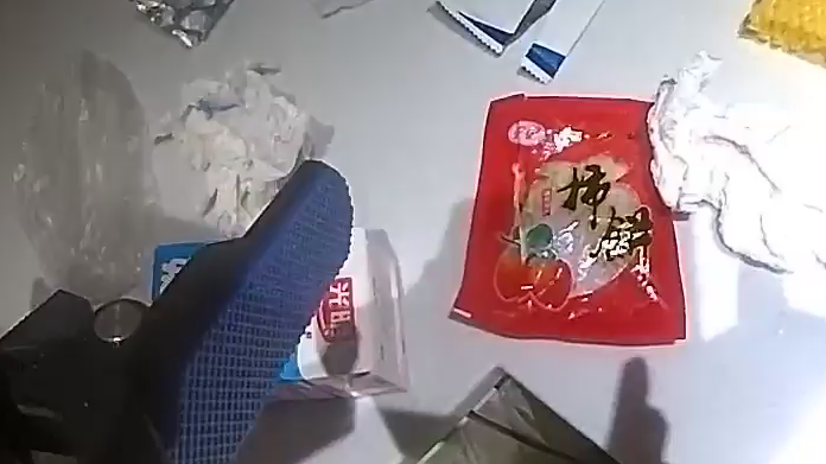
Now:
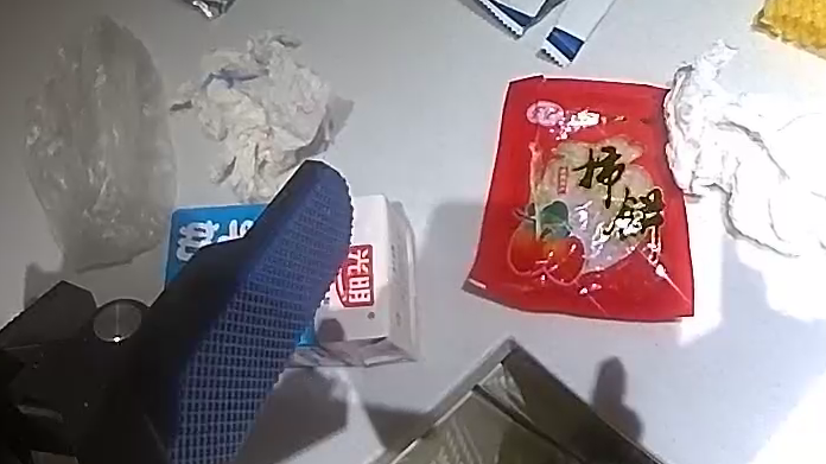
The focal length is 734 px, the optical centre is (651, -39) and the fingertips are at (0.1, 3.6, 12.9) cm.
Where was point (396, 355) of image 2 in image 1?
[384, 387]
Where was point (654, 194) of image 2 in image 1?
[641, 212]
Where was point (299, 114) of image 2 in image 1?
[277, 144]
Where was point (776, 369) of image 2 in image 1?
[773, 388]
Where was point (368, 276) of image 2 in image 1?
[349, 310]
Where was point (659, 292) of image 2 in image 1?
[650, 314]
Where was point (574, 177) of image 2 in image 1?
[559, 198]
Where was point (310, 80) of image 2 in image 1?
[287, 108]
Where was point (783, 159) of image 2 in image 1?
[774, 172]
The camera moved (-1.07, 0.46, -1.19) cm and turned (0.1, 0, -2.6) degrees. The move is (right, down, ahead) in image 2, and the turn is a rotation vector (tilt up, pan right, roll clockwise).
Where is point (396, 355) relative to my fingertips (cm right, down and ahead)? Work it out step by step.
Match in image 1: (384, 387)
Lens distortion: too large to triangulate
Depth ≈ 25.2 cm
Right of the camera ≈ -10.3 cm
Down from the camera ≈ 15.9 cm
Offset = (right, down, depth) - fingertips = (-10.3, 15.9, 25.2) - (0.1, 3.6, 12.9) = (-10.4, 12.3, 12.3) cm
Between the fingers? no
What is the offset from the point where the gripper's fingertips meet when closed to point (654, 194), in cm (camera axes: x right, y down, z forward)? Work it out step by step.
Match in image 1: (641, 212)
Lens distortion: too large to triangulate
Depth ≈ 31.3 cm
Right of the camera ≈ 0.1 cm
Down from the camera ≈ 10.3 cm
Offset = (right, down, depth) - fingertips = (0.1, 10.3, 31.3) - (0.1, 3.6, 12.9) = (0.0, 6.7, 18.4) cm
Between the fingers? no
